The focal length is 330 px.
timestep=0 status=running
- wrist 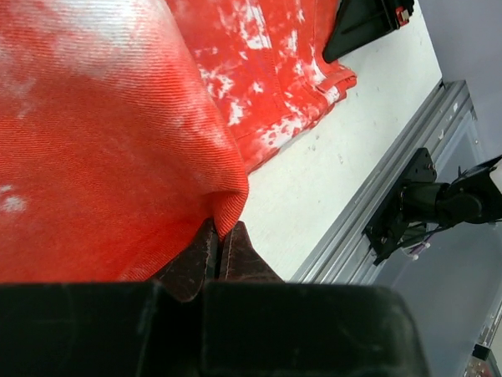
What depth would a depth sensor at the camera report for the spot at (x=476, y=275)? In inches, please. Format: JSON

{"estimate_in": 29.2}

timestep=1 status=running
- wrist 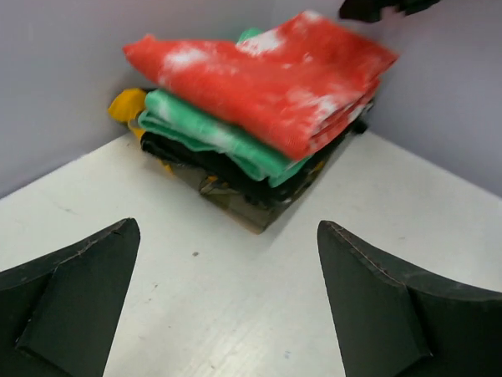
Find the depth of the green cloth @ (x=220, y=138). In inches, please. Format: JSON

{"estimate_in": 13.2}

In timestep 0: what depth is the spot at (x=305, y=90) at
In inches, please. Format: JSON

{"estimate_in": 14.2}

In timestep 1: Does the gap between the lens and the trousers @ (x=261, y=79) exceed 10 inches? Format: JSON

{"estimate": true}

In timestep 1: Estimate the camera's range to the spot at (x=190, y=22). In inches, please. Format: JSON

{"estimate_in": 18.8}

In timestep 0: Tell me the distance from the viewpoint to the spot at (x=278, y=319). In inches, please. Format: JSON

{"estimate_in": 1.3}

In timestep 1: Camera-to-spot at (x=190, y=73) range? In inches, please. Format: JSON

{"estimate_in": 13.3}

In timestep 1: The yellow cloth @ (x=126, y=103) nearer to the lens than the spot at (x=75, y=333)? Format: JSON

{"estimate": false}

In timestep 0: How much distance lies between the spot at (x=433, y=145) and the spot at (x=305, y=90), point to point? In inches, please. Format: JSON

{"estimate_in": 14.0}

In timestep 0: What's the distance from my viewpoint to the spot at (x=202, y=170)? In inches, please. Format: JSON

{"estimate_in": 5.3}

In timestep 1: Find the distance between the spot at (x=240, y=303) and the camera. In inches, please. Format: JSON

{"estimate_in": 13.0}

